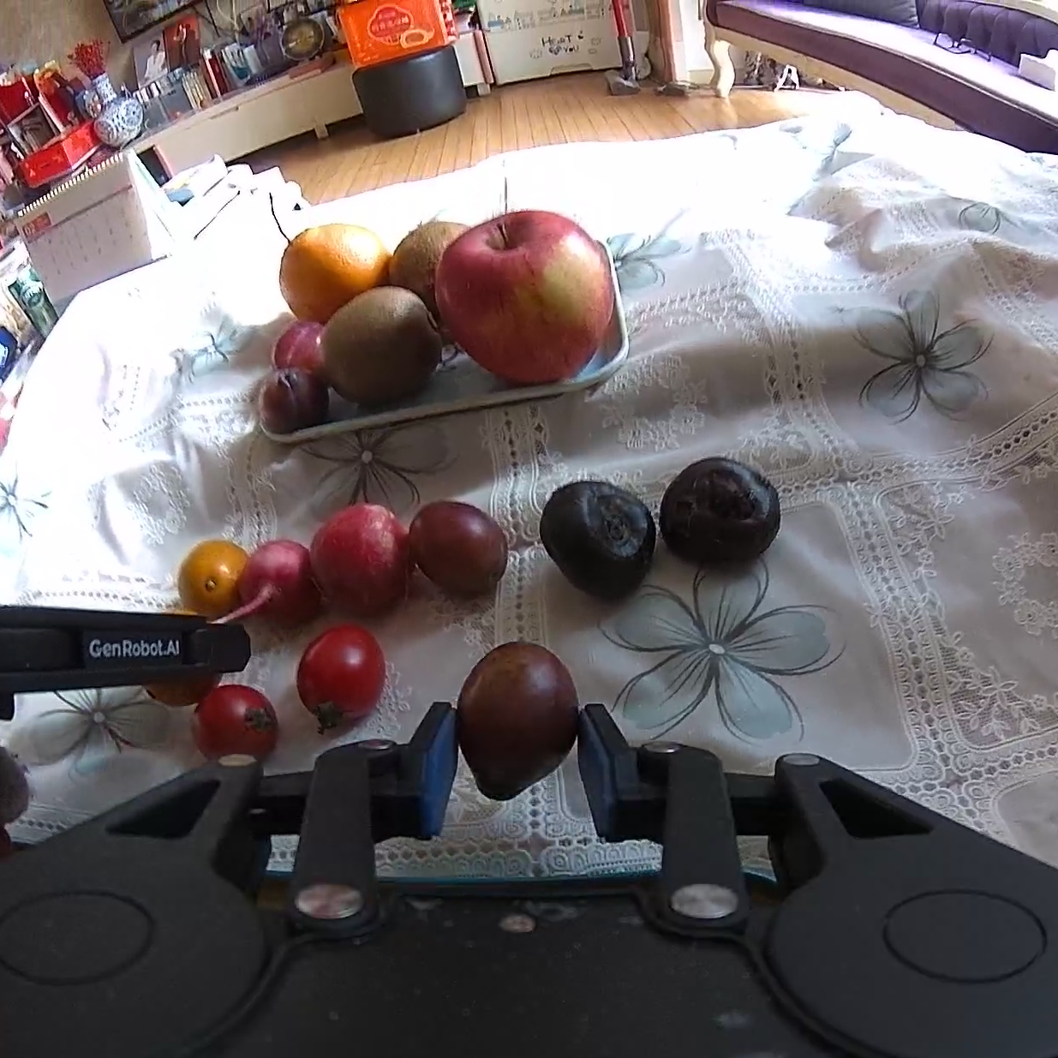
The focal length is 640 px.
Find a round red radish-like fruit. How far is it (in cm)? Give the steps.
Pixel: (359, 551)
Endpoints: (353, 505), (368, 616)
Span in the image = √((368 - 353)² + (616 - 505)²) = 112 px
Actual span ≈ 4.5 cm
Distance = focal length × actual span / span in the image = 640 × 4.5 / 112 = 25.7 cm
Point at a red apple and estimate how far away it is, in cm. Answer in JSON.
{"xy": [521, 288], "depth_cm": 23.2}
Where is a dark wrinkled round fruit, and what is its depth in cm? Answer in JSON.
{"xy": [720, 512], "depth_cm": 21.6}
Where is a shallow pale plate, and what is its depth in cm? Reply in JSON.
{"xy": [459, 385], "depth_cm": 29.6}
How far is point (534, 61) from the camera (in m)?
2.06
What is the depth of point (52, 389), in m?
0.36
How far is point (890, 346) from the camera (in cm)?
24.8
